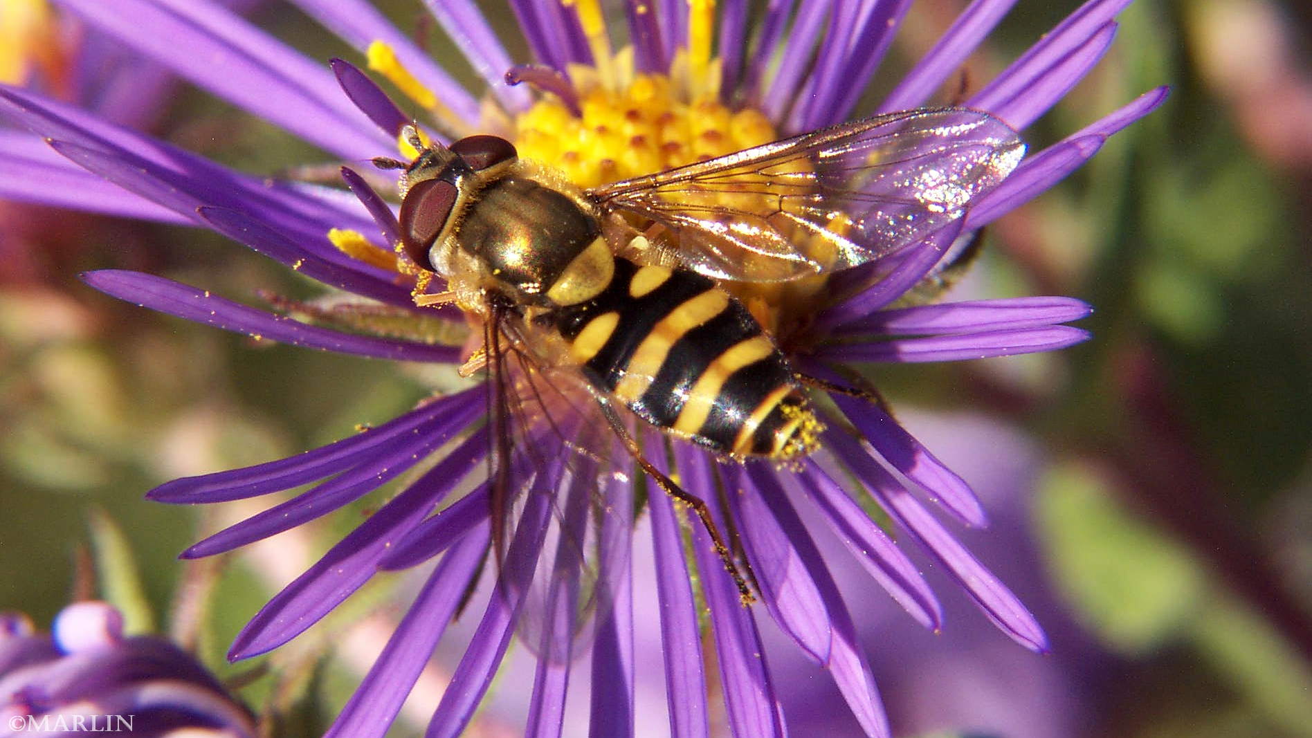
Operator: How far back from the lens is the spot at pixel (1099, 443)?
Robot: ~6.4 centimeters
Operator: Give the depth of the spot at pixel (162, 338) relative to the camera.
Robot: ~6.7 centimeters
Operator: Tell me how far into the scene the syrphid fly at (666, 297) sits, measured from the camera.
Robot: ~5.0 centimeters
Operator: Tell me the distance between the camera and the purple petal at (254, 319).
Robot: ~4.8 centimeters
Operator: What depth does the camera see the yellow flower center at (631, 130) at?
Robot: ~5.6 centimeters
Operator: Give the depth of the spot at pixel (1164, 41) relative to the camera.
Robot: ~5.7 centimeters
